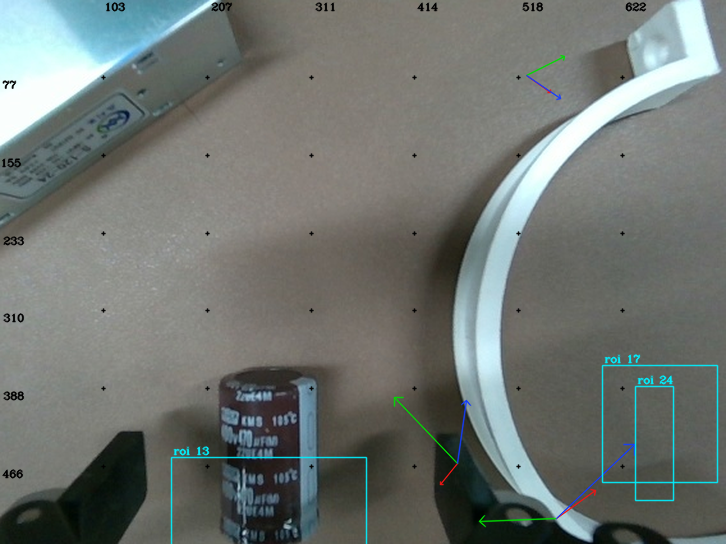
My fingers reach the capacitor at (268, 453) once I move 0.4 cm left, 1.4 cm up and 2.4 cm back.
